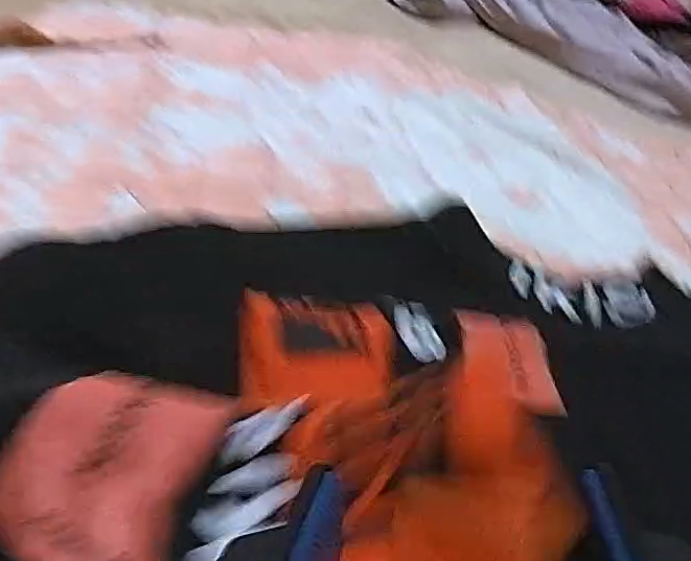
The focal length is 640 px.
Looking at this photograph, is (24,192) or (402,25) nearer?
(24,192)

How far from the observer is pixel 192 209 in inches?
11.56

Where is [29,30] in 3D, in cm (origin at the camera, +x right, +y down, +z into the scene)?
(-23.4, -17.9, 40.0)

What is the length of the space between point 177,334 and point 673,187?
50.9cm

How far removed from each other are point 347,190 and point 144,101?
0.141 meters

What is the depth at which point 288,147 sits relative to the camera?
0.372 meters

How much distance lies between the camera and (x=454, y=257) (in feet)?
0.939

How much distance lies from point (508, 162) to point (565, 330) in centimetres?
20.1

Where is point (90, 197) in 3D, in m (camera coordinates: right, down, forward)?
(-0.119, -0.039, 0.280)

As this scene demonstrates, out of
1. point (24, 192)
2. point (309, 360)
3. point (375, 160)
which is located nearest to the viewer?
point (309, 360)

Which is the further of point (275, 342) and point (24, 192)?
point (24, 192)

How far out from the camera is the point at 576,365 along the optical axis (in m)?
0.260

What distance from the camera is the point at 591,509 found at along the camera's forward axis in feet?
0.305

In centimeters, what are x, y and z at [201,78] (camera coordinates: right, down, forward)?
(-10.3, -13.9, 42.3)

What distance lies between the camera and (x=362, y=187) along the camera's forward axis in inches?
13.98

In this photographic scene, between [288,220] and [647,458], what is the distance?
0.635 ft

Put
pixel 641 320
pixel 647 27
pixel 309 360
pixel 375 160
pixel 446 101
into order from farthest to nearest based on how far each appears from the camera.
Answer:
pixel 647 27
pixel 446 101
pixel 375 160
pixel 641 320
pixel 309 360

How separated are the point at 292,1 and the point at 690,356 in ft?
1.871

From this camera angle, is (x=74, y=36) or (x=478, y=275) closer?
(x=478, y=275)

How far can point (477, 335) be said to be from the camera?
248 mm

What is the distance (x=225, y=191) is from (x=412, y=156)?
0.142 meters

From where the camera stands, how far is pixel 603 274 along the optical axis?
14.19 inches

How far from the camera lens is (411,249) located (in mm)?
278
